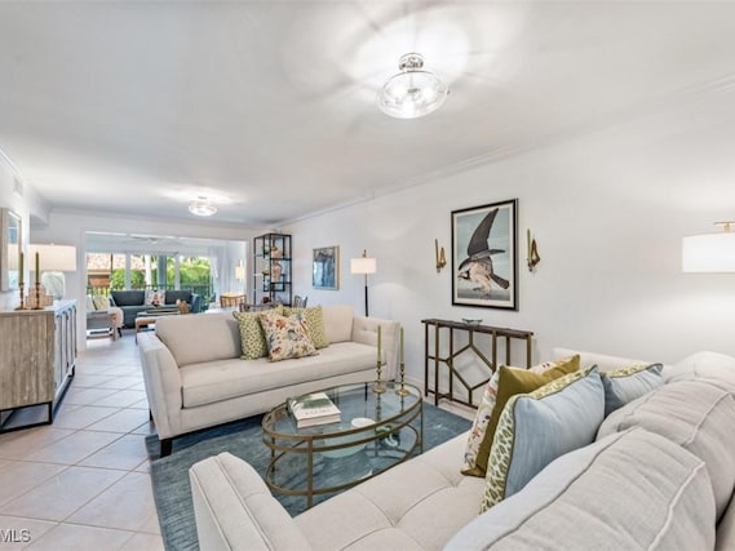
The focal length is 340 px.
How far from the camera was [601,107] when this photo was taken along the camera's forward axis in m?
2.22

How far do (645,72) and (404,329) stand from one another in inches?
113

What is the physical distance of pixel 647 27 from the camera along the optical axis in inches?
60.4

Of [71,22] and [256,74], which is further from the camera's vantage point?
[256,74]

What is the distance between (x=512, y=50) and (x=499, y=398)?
1570mm

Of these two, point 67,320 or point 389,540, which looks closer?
point 389,540

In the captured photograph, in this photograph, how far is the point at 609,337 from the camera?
7.92 feet

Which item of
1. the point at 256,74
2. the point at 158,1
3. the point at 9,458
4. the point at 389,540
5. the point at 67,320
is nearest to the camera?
the point at 389,540

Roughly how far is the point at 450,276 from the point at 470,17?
7.57ft

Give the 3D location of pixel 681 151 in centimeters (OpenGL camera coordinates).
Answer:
(188, 74, -212)

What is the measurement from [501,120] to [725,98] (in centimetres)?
115

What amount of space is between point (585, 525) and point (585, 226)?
2.47 meters

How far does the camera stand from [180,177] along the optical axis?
11.8 ft

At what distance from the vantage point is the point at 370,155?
9.97 ft

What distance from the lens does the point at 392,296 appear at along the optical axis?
13.5 ft

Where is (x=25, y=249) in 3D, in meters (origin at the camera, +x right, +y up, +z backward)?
(-4.00, 0.30, -3.80)

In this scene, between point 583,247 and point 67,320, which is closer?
point 583,247

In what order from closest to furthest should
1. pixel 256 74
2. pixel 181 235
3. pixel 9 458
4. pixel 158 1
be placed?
pixel 158 1
pixel 256 74
pixel 9 458
pixel 181 235

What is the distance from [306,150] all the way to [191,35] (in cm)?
143

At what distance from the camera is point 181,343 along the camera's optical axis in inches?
108

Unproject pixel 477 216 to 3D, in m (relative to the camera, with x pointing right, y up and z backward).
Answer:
(1.00, 0.55, -3.16)

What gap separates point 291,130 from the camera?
250cm

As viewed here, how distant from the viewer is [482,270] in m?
3.13
